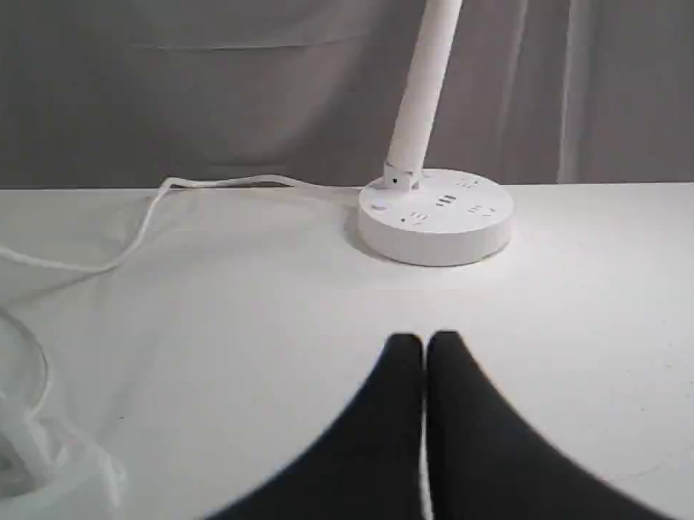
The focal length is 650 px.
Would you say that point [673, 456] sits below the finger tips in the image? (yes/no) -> Yes.
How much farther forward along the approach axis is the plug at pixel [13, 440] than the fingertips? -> About 152 mm.
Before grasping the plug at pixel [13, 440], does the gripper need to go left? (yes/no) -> yes
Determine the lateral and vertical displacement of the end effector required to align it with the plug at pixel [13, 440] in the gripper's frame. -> Left 190 mm and down 132 mm.
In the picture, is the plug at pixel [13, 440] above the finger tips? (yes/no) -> No.
